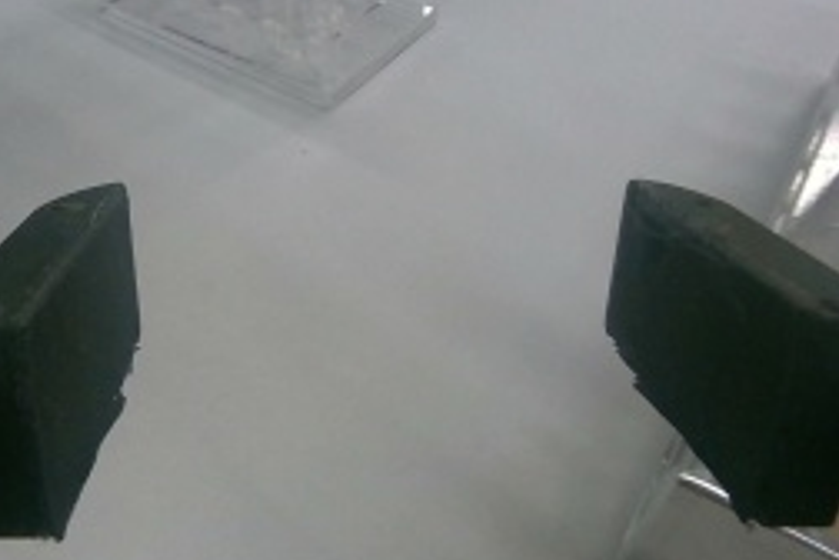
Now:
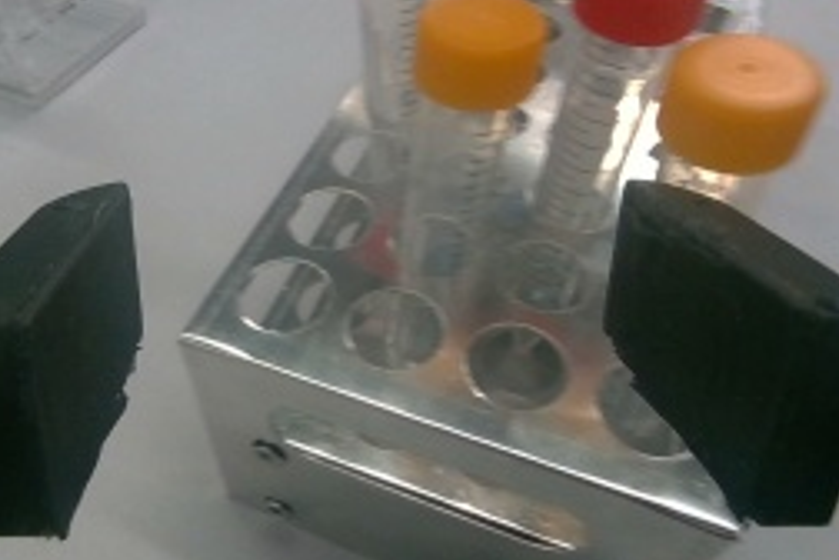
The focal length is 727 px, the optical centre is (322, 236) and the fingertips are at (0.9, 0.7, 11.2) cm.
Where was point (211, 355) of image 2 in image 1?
[710, 500]
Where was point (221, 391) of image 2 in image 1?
[698, 538]
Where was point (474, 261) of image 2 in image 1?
out of view
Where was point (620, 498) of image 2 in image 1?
out of view
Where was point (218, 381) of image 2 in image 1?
[700, 528]
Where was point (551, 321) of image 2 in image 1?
out of view
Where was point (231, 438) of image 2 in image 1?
out of view
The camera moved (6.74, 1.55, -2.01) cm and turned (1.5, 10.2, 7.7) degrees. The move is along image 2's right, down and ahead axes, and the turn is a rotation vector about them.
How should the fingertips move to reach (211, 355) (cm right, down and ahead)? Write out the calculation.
Same point in image 1: (710, 500)
Lens distortion: small
Without the rotation = (710, 500) rotated by (-1.5, -10.2, -7.7) degrees = (589, 458)
Shift in x = 589 - 211 = 378 px
Pixels from centre = 589 - 322 = 267 px
Depth = (focal length * move right - pixels from centre * move ahead) / shift = (727 * 6.74 - 267 * (-2.01)) / 378 = (4899.98 - (-536.67)) / 378 = 5436.65 / 378 = 14.4 cm
Right of the camera = (x - centre x) * depth / focal length = (211 - 322) * 14.4 / 727 = -2.2 cm
Down from the camera = (y - centre y) * depth / focal length = (355 - 236) * 14.4 / 727 = 2.4 cm
Offset = (right, down, depth) - fingertips = (-2.2, 2.4, 14.4) - (0.9, 0.7, 11.2) = (-3.1, 1.7, 3.2) cm
Would closing now pinch that exact spot? no
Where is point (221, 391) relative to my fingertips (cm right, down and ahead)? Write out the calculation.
Same point in image 1: (698, 538)
Lens distortion: small
Without the rotation = (698, 538) rotated by (-1.5, -10.2, -7.7) degrees = (584, 495)
Shift in x = 584 - 221 = 363 px
Pixels from centre = 584 - 322 = 262 px
Depth = (focal length * move right - pixels from centre * move ahead) / shift = (727 * 6.74 - 262 * (-2.01)) / 363 = (4899.98 - (-526.62)) / 363 = 5426.6 / 363 = 14.9 cm
Right of the camera = (x - centre x) * depth / focal length = (221 - 322) * 14.9 / 727 = -2.1 cm
Down from the camera = (y - centre y) * depth / focal length = (391 - 236) * 14.9 / 727 = 3.2 cm
Offset = (right, down, depth) - fingertips = (-2.1, 3.2, 14.9) - (0.9, 0.7, 11.2) = (-3.0, 2.5, 3.7) cm
Would closing now pinch that exact spot? no
